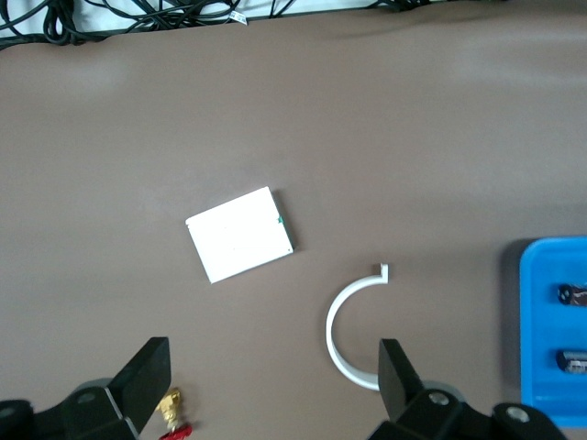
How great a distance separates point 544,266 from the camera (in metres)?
0.503

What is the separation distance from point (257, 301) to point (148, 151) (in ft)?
0.938

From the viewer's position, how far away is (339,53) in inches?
20.19

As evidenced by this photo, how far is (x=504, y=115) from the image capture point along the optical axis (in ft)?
1.630

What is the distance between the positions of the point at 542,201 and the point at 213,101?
1.639ft

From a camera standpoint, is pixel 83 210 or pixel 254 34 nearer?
pixel 254 34

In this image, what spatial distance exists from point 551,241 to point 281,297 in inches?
15.07

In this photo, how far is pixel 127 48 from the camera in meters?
0.541

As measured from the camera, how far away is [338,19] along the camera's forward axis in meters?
0.510

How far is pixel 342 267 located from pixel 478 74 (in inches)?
13.18

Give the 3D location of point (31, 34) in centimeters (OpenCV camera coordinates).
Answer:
(-41.1, -29.5, 54.9)

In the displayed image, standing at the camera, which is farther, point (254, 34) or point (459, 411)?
point (254, 34)

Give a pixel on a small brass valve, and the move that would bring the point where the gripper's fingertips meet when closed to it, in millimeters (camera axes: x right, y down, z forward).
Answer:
(172,411), offset (-183, 231, 388)

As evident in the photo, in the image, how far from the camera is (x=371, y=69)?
51.0cm

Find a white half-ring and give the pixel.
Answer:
[331, 328]

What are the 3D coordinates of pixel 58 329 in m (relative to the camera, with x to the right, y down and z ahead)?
(-0.392, 0.174, 0.580)

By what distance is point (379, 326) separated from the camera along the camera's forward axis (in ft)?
1.746

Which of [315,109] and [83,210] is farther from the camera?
[83,210]

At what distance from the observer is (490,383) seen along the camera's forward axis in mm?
523
